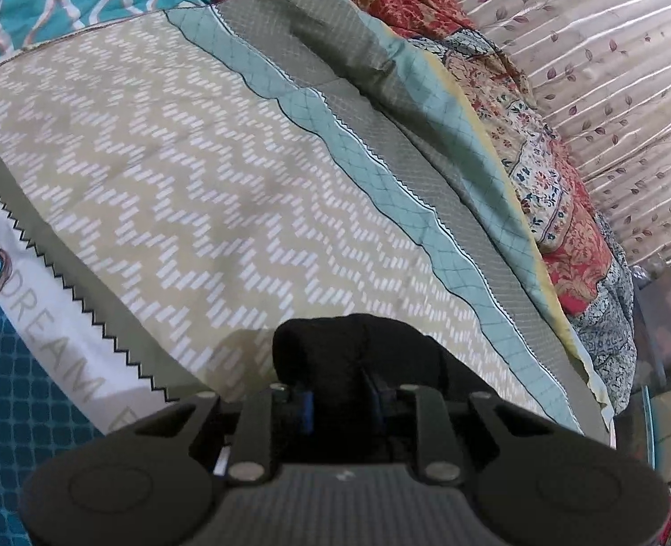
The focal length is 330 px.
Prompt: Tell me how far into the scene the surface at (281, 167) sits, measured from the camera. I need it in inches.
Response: 11.2

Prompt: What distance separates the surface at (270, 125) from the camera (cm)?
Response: 30.7

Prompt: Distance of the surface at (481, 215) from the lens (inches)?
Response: 19.9

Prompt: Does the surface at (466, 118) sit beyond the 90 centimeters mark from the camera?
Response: no

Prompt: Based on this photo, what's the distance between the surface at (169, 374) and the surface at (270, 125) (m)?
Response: 0.254

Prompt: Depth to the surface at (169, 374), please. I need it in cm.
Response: 15.4

